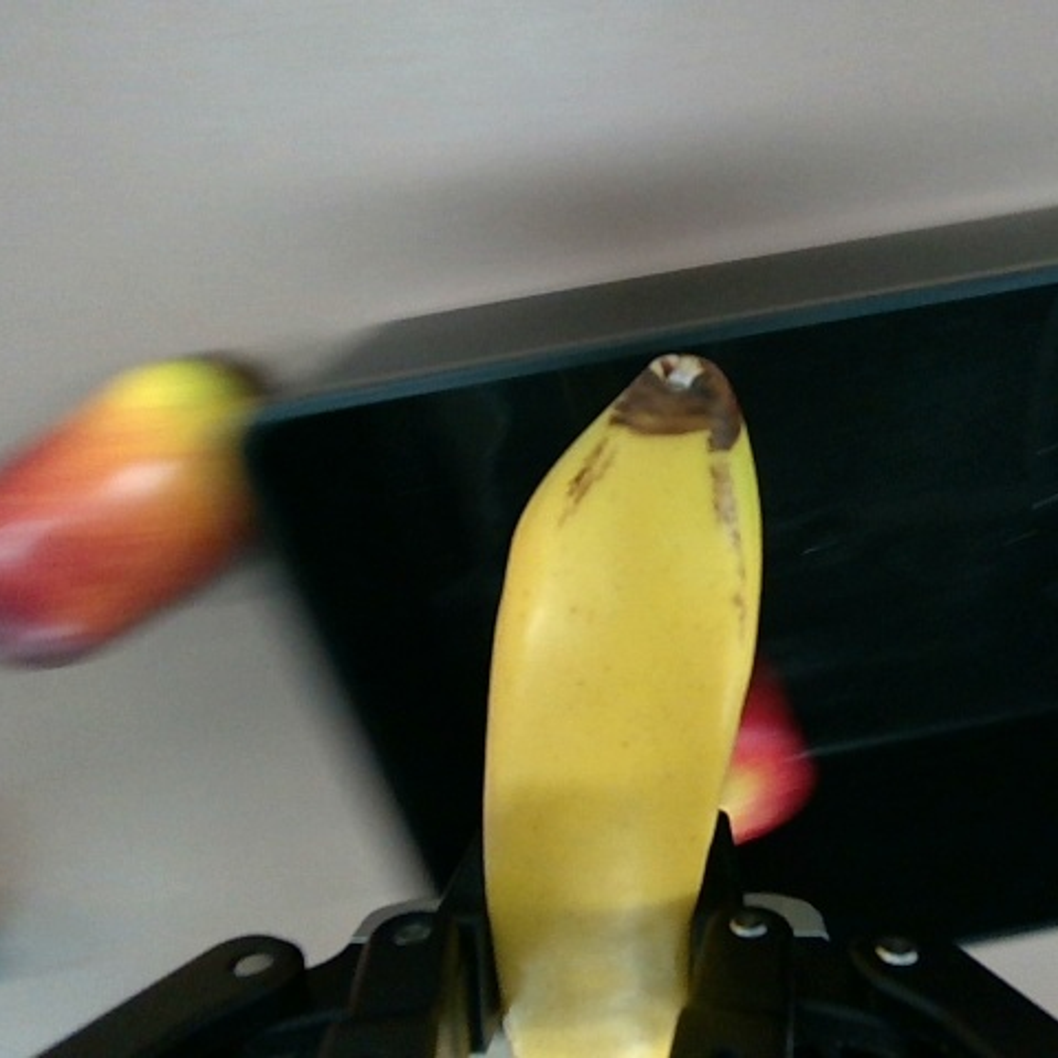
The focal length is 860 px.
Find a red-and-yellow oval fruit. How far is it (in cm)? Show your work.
Location: (100, 527)
Edge pixels: (53, 430), (181, 599)
Span in pixels = √((181 - 53)² + (599 - 430)²) = 212 px
True span ≈ 6.0 cm
Depth = focal length · true span / span in pixels = 860 · 6.0 / 212 = 24.3 cm
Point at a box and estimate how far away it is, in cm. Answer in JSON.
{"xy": [1006, 510], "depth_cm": 33.5}
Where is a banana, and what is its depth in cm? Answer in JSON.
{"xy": [620, 708], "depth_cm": 11.5}
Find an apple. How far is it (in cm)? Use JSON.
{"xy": [770, 763], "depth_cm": 30.1}
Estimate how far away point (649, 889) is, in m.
0.122
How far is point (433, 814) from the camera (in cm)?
27.7
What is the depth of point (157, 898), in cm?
39.4
